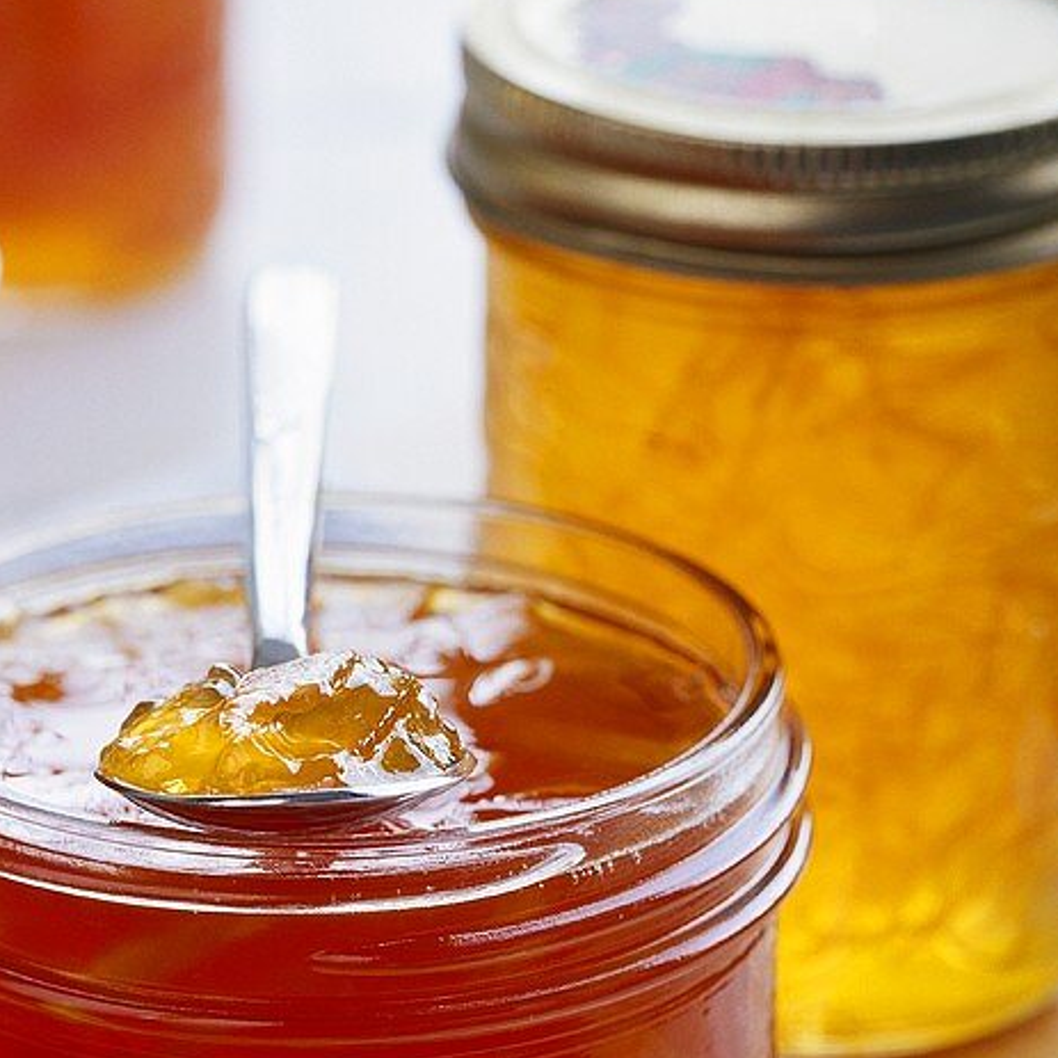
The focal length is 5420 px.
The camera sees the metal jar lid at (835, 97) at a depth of 21.4 inches.
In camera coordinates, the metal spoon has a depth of 20.3 inches.
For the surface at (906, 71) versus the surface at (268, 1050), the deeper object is the surface at (906, 71).
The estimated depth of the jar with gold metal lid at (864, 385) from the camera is 21.0 inches.
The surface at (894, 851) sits 21.8 inches from the camera.
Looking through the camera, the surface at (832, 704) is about 21.6 inches away.
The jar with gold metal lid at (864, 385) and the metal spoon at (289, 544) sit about 2.4 inches from each other.
